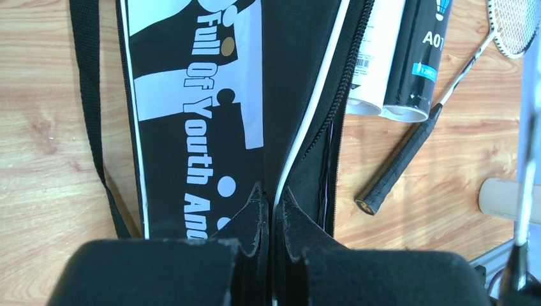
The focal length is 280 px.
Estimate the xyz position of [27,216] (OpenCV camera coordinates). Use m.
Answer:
(-0.182, 0.045, 0.200)

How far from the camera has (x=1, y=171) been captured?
192mm

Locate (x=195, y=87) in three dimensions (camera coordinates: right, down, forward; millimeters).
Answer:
(-57, -49, 196)

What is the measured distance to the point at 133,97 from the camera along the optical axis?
0.21m

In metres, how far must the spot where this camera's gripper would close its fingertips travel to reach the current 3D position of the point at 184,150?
0.08

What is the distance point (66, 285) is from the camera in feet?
0.10

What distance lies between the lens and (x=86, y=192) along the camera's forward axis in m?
0.22

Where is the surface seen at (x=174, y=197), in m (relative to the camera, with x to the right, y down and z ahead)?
(-0.074, 0.031, 0.200)

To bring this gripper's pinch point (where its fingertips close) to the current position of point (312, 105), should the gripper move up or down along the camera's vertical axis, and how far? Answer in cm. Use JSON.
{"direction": "up", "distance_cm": 3.8}

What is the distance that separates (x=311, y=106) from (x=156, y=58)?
0.15 meters

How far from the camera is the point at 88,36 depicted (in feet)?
0.68

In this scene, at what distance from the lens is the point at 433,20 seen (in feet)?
1.01

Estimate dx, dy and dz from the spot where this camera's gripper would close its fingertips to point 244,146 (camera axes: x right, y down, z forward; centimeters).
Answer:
(-1.9, -2.3, 2.6)

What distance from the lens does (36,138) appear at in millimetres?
199

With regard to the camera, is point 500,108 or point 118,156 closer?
point 118,156

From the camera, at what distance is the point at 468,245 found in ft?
1.68

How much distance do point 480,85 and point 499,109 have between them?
0.09m

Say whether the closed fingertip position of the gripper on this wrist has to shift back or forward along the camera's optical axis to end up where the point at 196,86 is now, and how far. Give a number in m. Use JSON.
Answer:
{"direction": "forward", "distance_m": 0.046}

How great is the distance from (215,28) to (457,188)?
1.578 feet

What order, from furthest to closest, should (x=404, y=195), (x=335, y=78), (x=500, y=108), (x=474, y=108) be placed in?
(x=500, y=108) → (x=474, y=108) → (x=404, y=195) → (x=335, y=78)

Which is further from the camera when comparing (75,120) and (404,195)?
(404,195)

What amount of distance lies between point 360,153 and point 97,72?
11.59 inches

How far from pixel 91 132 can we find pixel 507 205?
0.62m

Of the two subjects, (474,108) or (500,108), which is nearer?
(474,108)

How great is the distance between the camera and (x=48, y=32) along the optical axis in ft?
0.65

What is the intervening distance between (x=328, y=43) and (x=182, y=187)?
0.14 meters

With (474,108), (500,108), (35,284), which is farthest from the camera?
(500,108)
